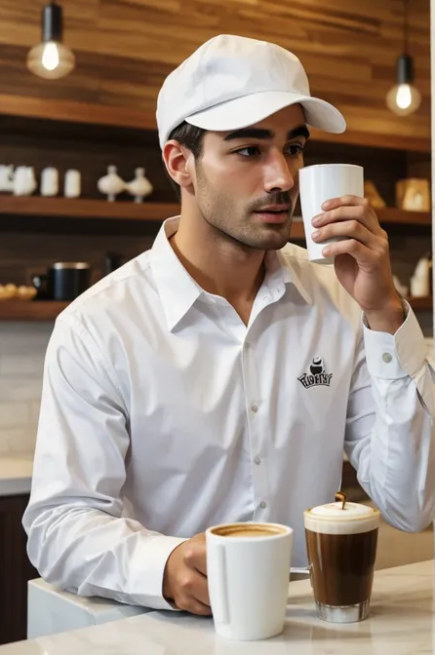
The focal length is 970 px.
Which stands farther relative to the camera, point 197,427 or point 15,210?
point 15,210

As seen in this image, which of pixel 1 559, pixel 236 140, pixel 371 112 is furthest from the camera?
pixel 371 112

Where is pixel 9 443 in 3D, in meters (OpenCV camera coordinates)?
(-0.84, 0.47, 3.91)

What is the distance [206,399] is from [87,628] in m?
0.58

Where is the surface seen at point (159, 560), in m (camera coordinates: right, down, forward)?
(-0.08, 0.33, 1.35)

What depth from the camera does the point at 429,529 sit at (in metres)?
3.45

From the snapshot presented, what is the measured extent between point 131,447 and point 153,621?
0.47m

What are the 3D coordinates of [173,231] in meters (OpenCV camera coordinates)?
(-0.09, -0.20, 1.99)

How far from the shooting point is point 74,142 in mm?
4040

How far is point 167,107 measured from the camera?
181 centimetres

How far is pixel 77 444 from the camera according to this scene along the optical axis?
158cm

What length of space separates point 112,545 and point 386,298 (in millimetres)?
548

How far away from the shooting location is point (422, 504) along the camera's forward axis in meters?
1.59

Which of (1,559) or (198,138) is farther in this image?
(1,559)

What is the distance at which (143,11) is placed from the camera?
13.6ft

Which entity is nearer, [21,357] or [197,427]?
[197,427]

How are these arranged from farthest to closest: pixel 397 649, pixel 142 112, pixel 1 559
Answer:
1. pixel 142 112
2. pixel 1 559
3. pixel 397 649

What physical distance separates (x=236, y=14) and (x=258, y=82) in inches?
114

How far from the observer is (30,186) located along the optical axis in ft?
12.2

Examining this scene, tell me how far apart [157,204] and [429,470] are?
8.28ft

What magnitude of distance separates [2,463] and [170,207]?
121 centimetres

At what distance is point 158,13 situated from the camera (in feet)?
13.7

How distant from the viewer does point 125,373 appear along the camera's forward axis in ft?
5.45
